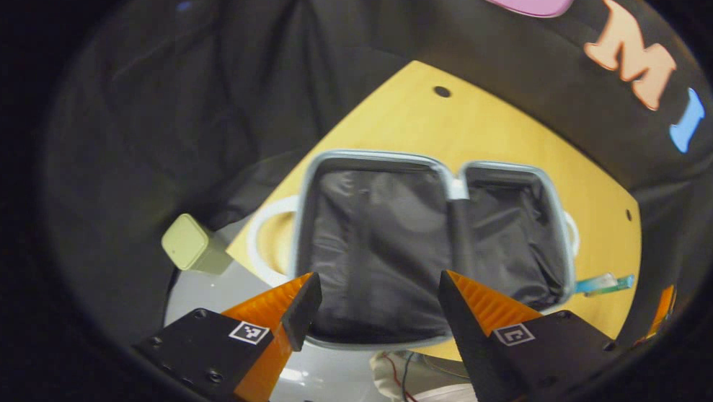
Is the suitcase @ (x=383, y=237) nearer than 600 millimetres to the camera or not? True or false?
=> true
Say how much deeper point (x=319, y=93) sits than the wooden table @ (x=426, y=123). Give it in mm.
=> about 361 millimetres
Is the camera closer to point (x=496, y=141) than to point (x=269, y=324)? True or false?
=> false
Which is further off, point (x=519, y=63) or point (x=431, y=312)?
=> point (x=519, y=63)
How far is the wooden table @ (x=426, y=123) away from the suitcase @ (x=383, y=237)? Give it in mm.
=> about 331 millimetres
Estimate how far point (x=319, y=93) lies from point (x=496, y=141) in the physical scene. Give it in mm.
=> about 702 millimetres
